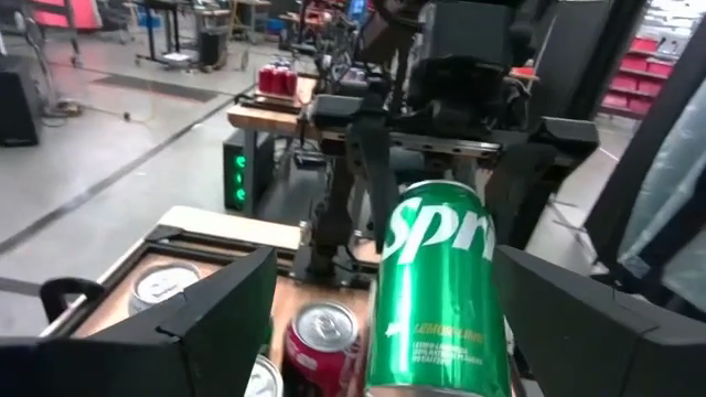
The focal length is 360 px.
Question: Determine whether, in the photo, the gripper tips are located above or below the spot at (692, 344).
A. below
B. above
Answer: B. above

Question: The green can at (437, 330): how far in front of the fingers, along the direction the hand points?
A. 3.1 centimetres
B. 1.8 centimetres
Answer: A. 3.1 centimetres

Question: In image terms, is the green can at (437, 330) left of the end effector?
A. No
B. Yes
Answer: A. No

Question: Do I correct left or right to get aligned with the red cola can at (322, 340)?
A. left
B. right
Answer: A. left

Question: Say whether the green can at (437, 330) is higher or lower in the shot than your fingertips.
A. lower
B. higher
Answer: A. lower

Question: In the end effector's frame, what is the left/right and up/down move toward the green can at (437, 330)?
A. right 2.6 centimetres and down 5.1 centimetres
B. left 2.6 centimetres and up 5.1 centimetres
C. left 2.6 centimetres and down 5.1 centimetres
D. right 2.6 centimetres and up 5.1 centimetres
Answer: A. right 2.6 centimetres and down 5.1 centimetres

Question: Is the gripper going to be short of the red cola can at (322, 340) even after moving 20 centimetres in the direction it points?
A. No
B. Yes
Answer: A. No

